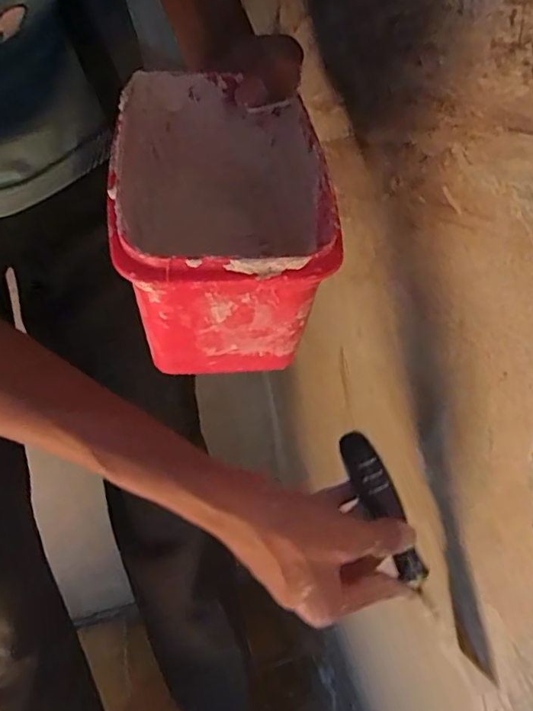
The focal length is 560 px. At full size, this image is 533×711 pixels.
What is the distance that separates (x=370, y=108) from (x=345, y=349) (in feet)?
0.73

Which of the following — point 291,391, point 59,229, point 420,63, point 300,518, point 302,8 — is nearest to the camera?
point 420,63

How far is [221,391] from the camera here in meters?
0.89

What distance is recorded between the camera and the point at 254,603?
0.97m

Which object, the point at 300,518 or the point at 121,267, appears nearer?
the point at 121,267

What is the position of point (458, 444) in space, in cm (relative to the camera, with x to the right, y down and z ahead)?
(12.0, 5.6, 35.2)

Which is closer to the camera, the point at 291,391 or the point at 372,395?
the point at 372,395

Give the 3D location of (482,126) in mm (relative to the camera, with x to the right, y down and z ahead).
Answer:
(100, -106, 256)

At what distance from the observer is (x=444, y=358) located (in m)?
0.34

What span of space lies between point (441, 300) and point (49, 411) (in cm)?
23.5

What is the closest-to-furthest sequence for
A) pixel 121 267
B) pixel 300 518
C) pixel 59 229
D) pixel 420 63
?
pixel 121 267 → pixel 420 63 → pixel 300 518 → pixel 59 229

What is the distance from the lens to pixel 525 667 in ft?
1.11

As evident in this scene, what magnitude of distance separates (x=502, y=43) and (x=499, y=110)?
0.03 m

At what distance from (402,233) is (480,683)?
31.8 cm

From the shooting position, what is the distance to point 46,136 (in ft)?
1.41

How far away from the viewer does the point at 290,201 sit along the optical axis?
0.34m

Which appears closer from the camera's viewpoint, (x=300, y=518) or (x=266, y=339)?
(x=266, y=339)

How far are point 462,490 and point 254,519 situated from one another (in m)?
0.14

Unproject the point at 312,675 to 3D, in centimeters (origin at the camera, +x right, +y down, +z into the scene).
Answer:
(7.2, 50.2, 89.0)

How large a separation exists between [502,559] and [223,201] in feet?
0.90

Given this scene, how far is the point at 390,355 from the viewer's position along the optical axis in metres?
0.42

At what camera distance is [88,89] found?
442 millimetres

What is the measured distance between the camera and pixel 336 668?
0.90 m
